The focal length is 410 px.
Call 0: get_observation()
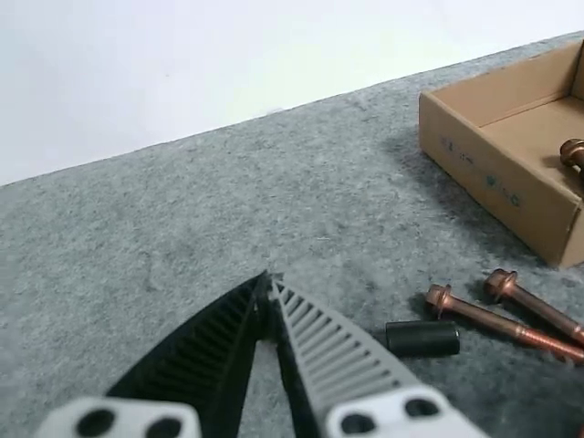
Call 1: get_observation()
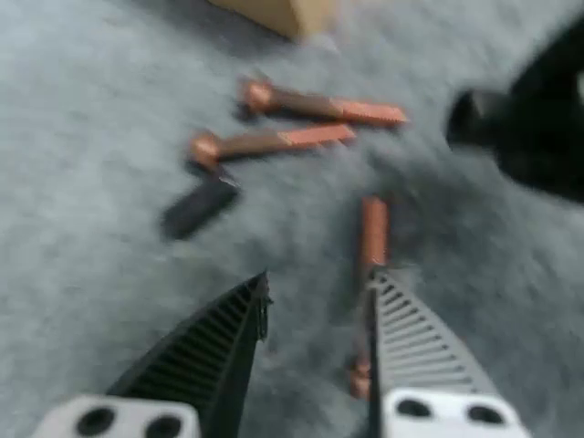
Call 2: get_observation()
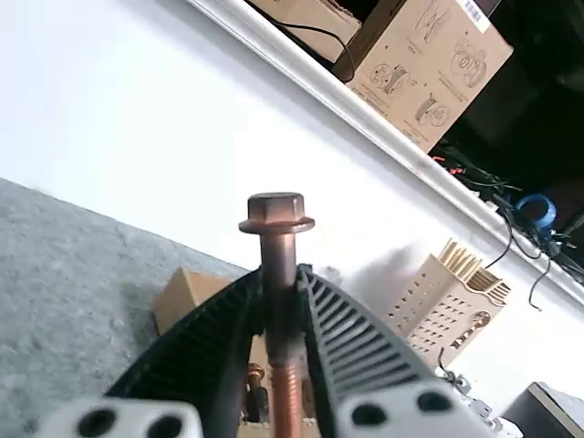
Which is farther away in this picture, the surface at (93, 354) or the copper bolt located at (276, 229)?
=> the surface at (93, 354)
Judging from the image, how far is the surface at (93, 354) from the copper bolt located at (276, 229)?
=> roughly 0.238 metres
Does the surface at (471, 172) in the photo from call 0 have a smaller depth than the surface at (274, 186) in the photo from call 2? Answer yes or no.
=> yes
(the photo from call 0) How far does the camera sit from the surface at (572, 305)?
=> roughly 0.211 metres
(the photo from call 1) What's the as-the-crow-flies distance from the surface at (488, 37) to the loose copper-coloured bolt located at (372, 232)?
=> roughly 0.096 metres
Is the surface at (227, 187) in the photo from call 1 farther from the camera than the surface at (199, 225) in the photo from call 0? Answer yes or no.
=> no
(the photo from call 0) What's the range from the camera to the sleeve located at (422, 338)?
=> roughly 0.200 metres
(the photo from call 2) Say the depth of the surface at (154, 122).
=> roughly 0.428 metres
